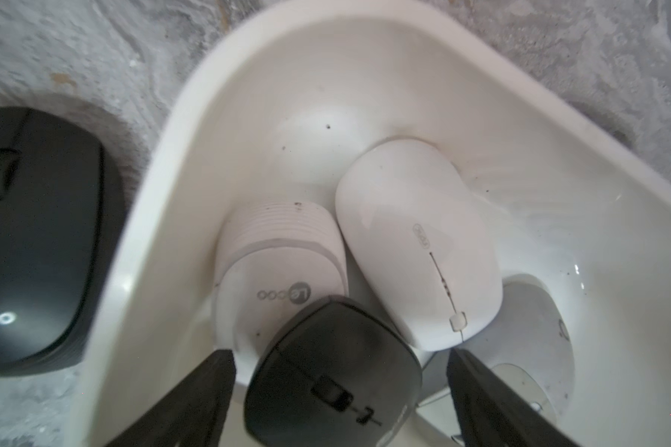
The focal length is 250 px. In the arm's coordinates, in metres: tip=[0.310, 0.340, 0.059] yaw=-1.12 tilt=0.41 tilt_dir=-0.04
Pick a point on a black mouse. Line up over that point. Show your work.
Black mouse: at (333, 367)
Going straight down, the gripper lands at: (344, 362)
Error right in the picture ≈ -0.006 m
Error up in the picture ≈ 0.003 m
Picture right, in the arm's axes = (cos(yaw), sin(yaw)) = (cos(-1.12), sin(-1.12)) = (0.436, -0.900)
Picture up, in the arm's axes = (-sin(yaw), cos(yaw)) = (0.900, 0.436)
Move = error right × picture right + error up × picture up = -0.006 × (0.436, -0.900) + 0.003 × (0.900, 0.436) = (0.000, 0.007) m
Goal = tip + move = (0.310, 0.340) + (0.000, 0.007) = (0.310, 0.347) m
Distance to move = √(0.000² + 0.007²) = 0.007 m
Lined up to begin with (within 0.02 m)? 0.007 < 0.02, so yes
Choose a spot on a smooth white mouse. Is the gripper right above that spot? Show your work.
Smooth white mouse: at (418, 238)
Going straight down, the gripper lands at: (344, 362)
Error right in the picture ≈ 0.036 m
Error up in the picture ≈ 0.040 m
Picture right, in the arm's axes = (cos(yaw), sin(yaw)) = (cos(-1.12), sin(-1.12)) = (0.436, -0.900)
Picture up, in the arm's axes = (-sin(yaw), cos(yaw)) = (0.900, 0.436)
Move = error right × picture right + error up × picture up = 0.036 × (0.436, -0.900) + 0.040 × (0.900, 0.436) = (0.052, -0.015) m
Goal = tip + move = (0.310, 0.340) + (0.052, -0.015) = (0.362, 0.325) m
Distance to move = √(0.052² + (-0.015)²) = 0.054 m
Lined up (within 0.02 m)? 0.054 ≥ 0.02, so no
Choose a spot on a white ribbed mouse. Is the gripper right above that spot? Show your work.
White ribbed mouse: at (278, 262)
Going straight down, the gripper lands at: (344, 362)
Error right in the picture ≈ -0.025 m
Error up in the picture ≈ 0.034 m
Picture right, in the arm's axes = (cos(yaw), sin(yaw)) = (cos(-1.12), sin(-1.12)) = (0.436, -0.900)
Picture up, in the arm's axes = (-sin(yaw), cos(yaw)) = (0.900, 0.436)
Move = error right × picture right + error up × picture up = -0.025 × (0.436, -0.900) + 0.034 × (0.900, 0.436) = (0.020, 0.037) m
Goal = tip + move = (0.310, 0.340) + (0.020, 0.037) = (0.330, 0.377) m
Distance to move = √(0.020² + 0.037²) = 0.042 m
Lined up (within 0.02 m)? 0.042 ≥ 0.02, so no
